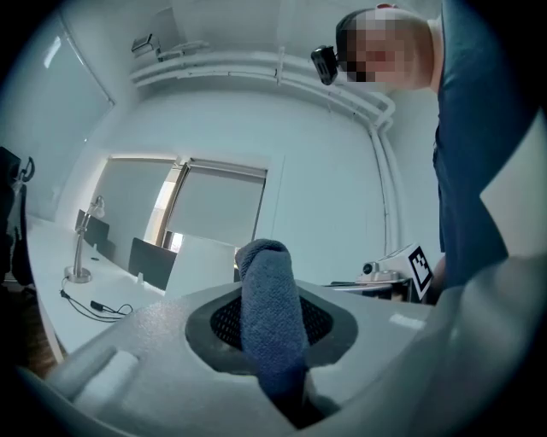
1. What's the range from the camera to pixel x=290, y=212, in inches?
33.4
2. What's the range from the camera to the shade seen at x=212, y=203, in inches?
38.4
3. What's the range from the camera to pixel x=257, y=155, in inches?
36.5
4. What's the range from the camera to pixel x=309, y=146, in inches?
39.5
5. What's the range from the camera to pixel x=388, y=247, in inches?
34.0
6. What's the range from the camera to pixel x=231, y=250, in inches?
10.2
